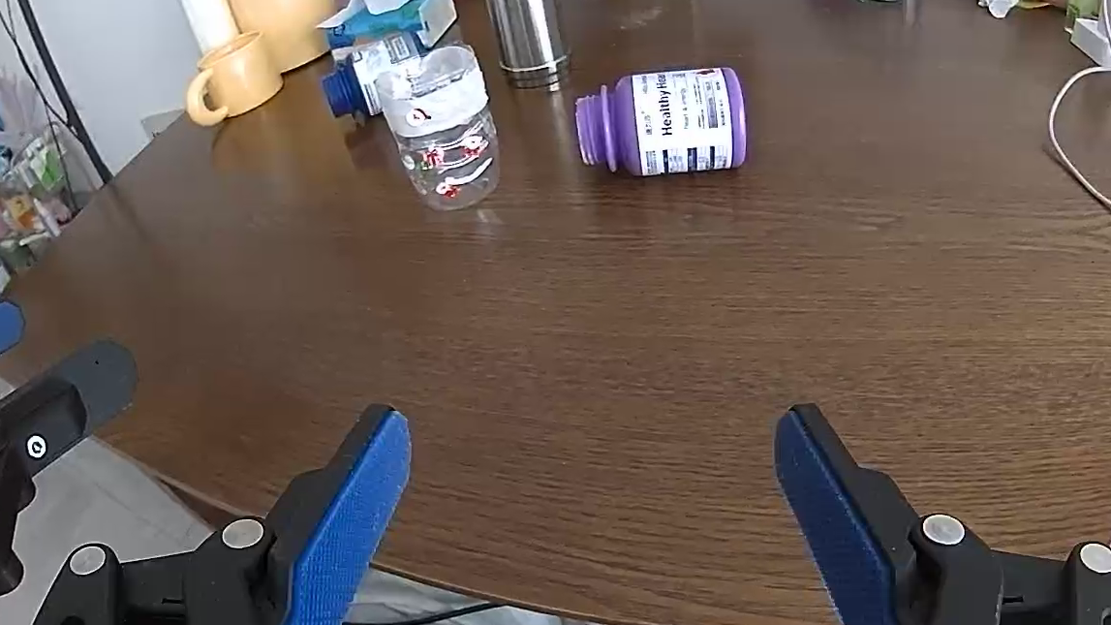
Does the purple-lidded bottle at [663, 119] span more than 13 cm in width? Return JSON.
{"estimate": false}
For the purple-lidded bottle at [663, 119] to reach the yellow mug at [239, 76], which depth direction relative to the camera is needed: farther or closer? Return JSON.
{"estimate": "farther"}
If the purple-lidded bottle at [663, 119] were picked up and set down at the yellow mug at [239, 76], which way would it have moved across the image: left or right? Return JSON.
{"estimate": "left"}
